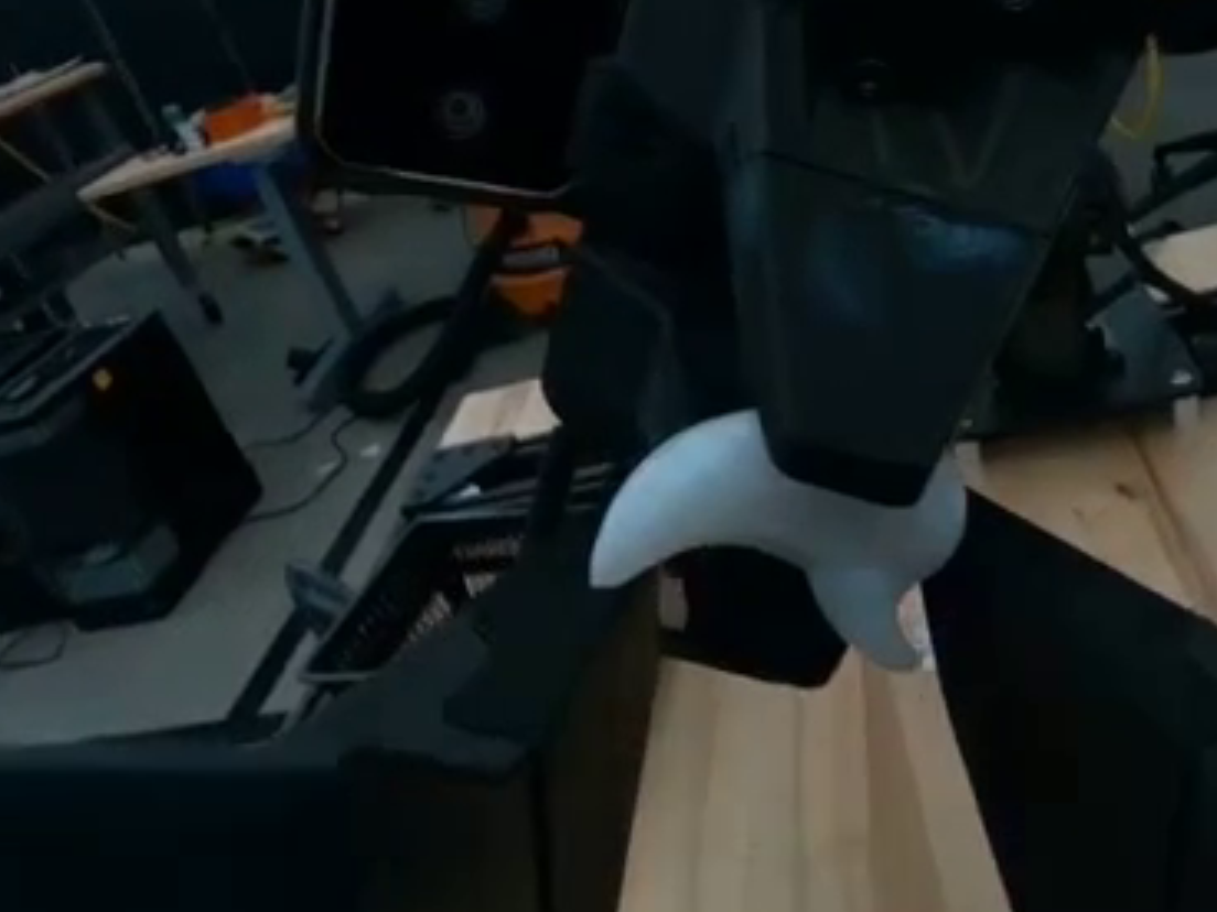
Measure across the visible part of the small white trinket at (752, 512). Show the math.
Real size ≈ 2.7 cm
Opposite edges: (629, 478), (941, 566)
Size in pixels = √((941 − 629)² + (566 − 478)²) = 324 px
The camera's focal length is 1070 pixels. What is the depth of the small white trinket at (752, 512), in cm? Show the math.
Distance from the camera = focal length × real size ÷ size in pixels = 1070 × 2.7 ÷ 324 = 8.9 cm
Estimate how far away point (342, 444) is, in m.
2.838
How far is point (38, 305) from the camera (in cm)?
359.9
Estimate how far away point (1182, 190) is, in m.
2.476
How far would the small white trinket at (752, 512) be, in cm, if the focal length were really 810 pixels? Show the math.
Distance from the camera = focal length × real size ÷ size in pixels = 810 × 2.7 ÷ 324 = 6.8 cm
